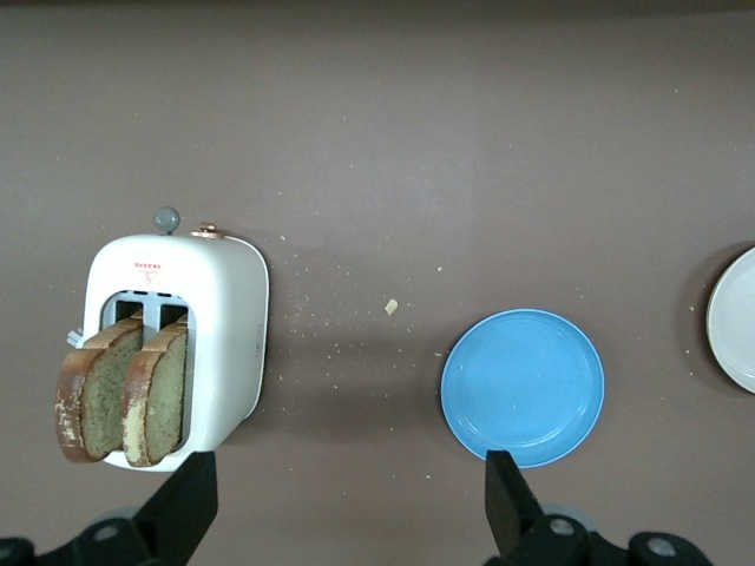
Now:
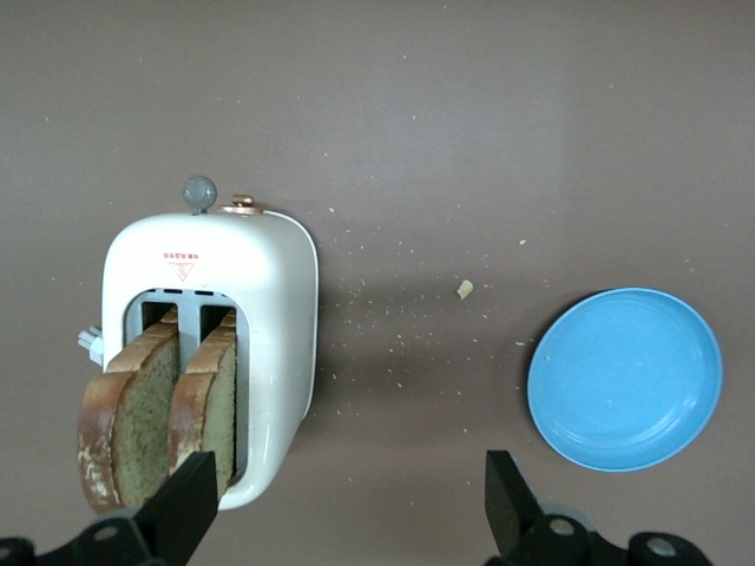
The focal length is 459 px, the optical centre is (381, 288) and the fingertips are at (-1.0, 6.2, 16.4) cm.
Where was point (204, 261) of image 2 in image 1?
[165, 270]
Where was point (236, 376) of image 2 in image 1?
[185, 361]
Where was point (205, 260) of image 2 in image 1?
[166, 269]
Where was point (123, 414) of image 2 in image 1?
[91, 379]
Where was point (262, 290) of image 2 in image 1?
[209, 294]
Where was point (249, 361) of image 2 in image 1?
[195, 349]
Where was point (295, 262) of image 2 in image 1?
[242, 276]
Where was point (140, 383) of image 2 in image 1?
[108, 358]
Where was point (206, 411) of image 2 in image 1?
[153, 377]
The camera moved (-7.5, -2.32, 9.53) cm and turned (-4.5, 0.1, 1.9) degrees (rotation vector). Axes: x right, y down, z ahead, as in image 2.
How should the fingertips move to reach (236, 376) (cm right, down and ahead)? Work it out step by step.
Same point in image 1: (185, 361)
Lens distortion: small
Corrected for the turn = (185, 361) rotated by (4.5, -0.1, -1.9) degrees = (188, 331)
Disparity in x = 188 − 236 = -48 px
Pixels from centre = 188 − 381 = -193 px
Depth = (focal length × move right − pixels from centre × move ahead) / disparity = (459 × (-7.5) − (-193) × 9.53) / (-48) = (-3442.5 − (-1839.29)) / (-48) = -1603.21 / (-48) = 33.4 cm
Right of the camera = (x − centre x) × depth / focal length = (236 − 381) × 33.4 / 459 = -10.6 cm
Down from the camera = (y − centre y) × depth / focal length = (376 − 288) × 33.4 / 459 = 6.4 cm
From the fingertips = (right, down, depth) − fingertips = (-10.6, 6.4, 33.4) − (-1.0, 6.2, 16.4) = (-9.6, 0.2, 17.0) cm
Between the fingers? no
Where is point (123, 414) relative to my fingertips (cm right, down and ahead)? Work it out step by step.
Same point in image 1: (91, 379)
Lens distortion: small
Corrected for the turn = (91, 379) rotated by (4.5, -0.1, -1.9) degrees = (96, 352)
Disparity in y = 352 − 414 = -62 px
Pixels from centre = 352 − 288 = 64 px
Depth = (focal length × move down − pixels from centre × move ahead) / disparity = (459 × (-2.32) − 64 × 9.53) / (-62) = (-1064.88 − 609.92) / (-62) = -1674.8 / (-62) = 27.0 cm
Right of the camera ≈ -15.4 cm
Down from the camera ≈ 7.5 cm
From the fingertips = (right, down, depth) − fingertips = (-15.4, 7.5, 27.0) − (-1.0, 6.2, 16.4) = (-14.4, 1.3, 10.6) cm
Between the fingers? no
